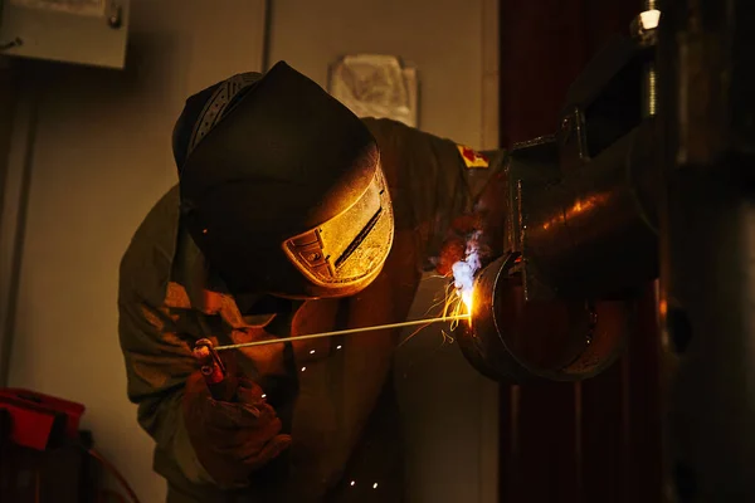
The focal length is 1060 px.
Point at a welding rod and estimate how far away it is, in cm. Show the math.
Position in the image: (345, 332)
Edge pixels: (214, 347), (468, 315)
Size in pixels = √((468 − 214)² + (347 − 315)²) = 256 px
Real size ≈ 29.7 cm
Distance from the camera = focal length × real size / size in pixels = 1060 × 29.7 / 256 = 123.0 cm
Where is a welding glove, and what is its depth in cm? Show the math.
Position in the image: (232, 430)
Edge pixels: (189, 377), (261, 467)
Size in pixels = √((261 − 189)² + (467 − 377)²) = 115 px
Real size ≈ 15.3 cm
Distance from the camera = focal length × real size / size in pixels = 1060 × 15.3 / 115 = 141.0 cm
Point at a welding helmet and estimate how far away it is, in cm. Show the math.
Position in the image: (282, 187)
Edge pixels: (212, 87), (357, 291)
Size in pixels = √((357 − 212)² + (291 − 87)²) = 250 px
Real size ≈ 30.4 cm
Distance from the camera = focal length × real size / size in pixels = 1060 × 30.4 / 250 = 128.9 cm
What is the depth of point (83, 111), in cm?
182.8
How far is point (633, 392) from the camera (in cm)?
144.1
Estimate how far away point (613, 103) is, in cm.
96.0
